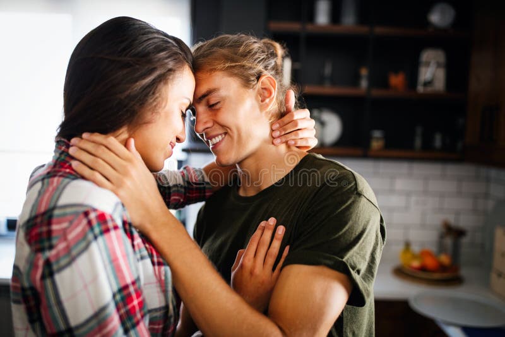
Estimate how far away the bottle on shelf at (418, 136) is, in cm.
299.4
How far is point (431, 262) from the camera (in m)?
2.729
